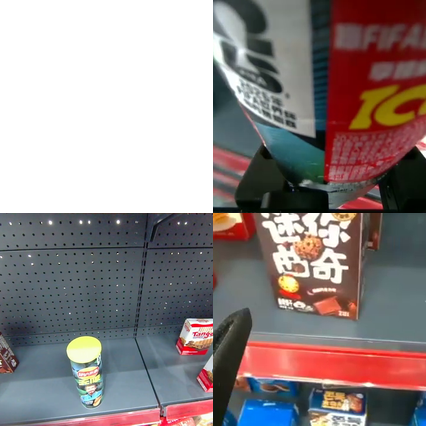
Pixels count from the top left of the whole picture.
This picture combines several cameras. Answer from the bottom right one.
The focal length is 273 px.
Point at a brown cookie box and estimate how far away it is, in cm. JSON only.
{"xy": [314, 245], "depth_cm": 21.7}
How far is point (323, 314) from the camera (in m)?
0.274
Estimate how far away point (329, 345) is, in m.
0.261
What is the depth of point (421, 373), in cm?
26.1
